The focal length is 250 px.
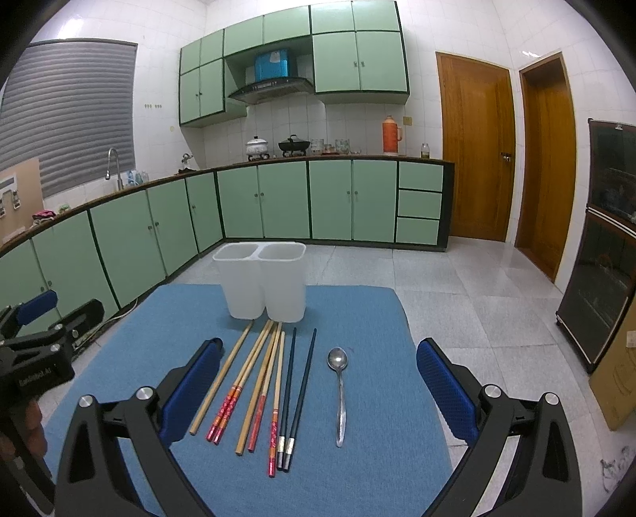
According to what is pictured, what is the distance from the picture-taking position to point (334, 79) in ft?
5.17

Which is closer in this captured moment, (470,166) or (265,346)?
(265,346)

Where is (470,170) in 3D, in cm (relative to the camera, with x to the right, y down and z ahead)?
(157.4, -104.1, 201.0)

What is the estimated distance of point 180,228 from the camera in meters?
1.74

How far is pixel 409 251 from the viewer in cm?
200.3

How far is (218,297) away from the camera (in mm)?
499

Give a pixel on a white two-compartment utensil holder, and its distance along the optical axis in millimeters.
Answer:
[264,280], 383 millimeters

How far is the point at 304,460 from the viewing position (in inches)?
7.91

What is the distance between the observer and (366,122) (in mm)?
2072

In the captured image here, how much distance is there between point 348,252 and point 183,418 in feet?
6.53

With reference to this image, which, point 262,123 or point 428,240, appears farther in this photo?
point 262,123

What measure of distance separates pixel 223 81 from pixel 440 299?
8.826ft

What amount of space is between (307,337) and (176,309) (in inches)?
11.77

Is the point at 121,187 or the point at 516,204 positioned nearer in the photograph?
the point at 121,187

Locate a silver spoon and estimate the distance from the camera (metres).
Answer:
[340,392], 0.283 metres

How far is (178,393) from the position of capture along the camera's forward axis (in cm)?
6.8

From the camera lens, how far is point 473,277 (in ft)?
5.01

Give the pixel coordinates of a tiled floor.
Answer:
[457,286]

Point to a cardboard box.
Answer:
(616, 382)

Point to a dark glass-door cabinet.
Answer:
[600,278]

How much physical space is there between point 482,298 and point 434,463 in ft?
4.78

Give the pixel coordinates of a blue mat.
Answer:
(370, 318)

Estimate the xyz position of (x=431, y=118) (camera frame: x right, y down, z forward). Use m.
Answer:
(1.131, -1.524, 1.885)
